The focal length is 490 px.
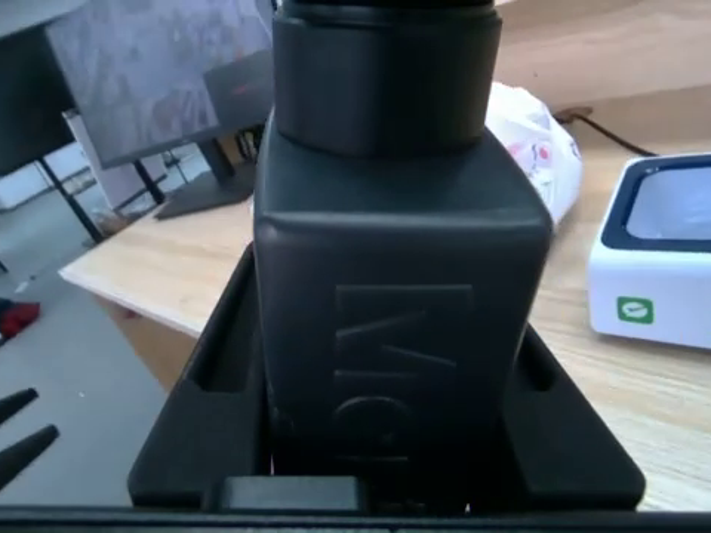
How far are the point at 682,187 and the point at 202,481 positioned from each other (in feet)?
1.107

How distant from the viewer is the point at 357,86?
6.2cm

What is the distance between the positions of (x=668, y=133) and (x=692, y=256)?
0.296m

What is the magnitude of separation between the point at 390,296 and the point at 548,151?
0.446 metres

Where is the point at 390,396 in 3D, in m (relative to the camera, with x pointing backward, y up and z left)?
(-0.071, -0.019, -0.005)

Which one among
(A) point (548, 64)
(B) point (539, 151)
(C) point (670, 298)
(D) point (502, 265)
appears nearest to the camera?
(D) point (502, 265)

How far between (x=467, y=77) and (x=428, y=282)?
0.027 metres

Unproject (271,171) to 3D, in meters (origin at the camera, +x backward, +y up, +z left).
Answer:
(-0.066, 0.013, 0.012)

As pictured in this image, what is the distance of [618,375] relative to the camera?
29.4 cm

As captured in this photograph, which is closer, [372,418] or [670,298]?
[372,418]

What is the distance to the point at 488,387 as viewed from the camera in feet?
0.233

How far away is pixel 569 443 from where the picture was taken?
74mm

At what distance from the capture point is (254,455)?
68 millimetres

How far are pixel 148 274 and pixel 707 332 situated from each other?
0.718 metres

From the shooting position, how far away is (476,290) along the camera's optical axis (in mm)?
62

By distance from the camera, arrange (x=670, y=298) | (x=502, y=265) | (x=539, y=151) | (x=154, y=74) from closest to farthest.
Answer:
1. (x=502, y=265)
2. (x=670, y=298)
3. (x=539, y=151)
4. (x=154, y=74)

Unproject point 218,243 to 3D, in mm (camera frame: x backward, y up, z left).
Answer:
(-734, 35, 214)

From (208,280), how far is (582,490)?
0.617 m

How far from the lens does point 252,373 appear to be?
0.267ft

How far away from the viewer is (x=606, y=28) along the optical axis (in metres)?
0.574

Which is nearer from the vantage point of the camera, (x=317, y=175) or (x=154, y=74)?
(x=317, y=175)

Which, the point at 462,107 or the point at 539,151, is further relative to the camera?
the point at 539,151

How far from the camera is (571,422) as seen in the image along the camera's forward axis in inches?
3.07
